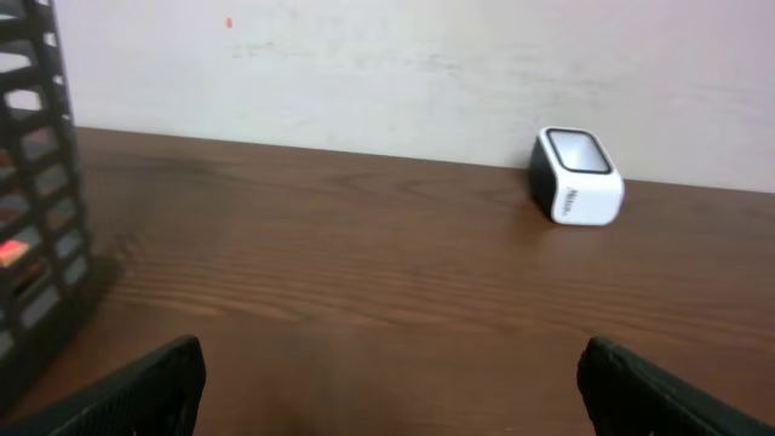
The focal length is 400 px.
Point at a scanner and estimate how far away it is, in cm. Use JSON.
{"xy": [577, 178], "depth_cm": 46.4}
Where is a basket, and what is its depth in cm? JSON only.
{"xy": [29, 182], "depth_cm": 20.8}
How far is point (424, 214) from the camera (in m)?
0.476
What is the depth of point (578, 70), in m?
0.547
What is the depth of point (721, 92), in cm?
56.4
